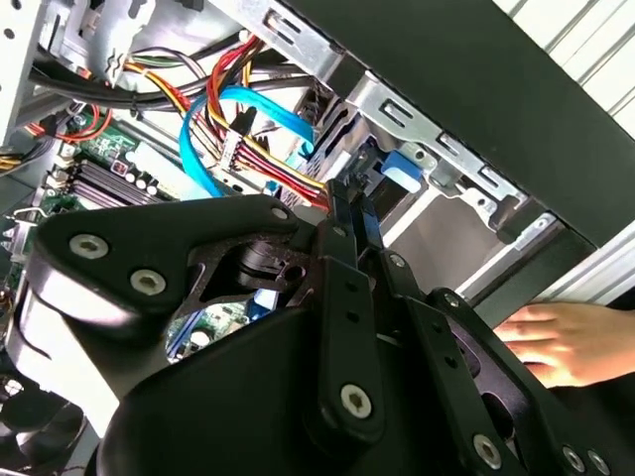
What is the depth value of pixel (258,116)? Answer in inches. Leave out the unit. 11.6
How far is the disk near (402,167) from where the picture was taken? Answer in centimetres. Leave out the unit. 15.5
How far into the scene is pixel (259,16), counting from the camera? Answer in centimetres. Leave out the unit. 12.0
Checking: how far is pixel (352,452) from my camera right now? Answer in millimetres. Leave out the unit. 61
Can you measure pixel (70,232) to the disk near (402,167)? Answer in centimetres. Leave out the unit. 11.8
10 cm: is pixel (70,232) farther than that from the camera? No
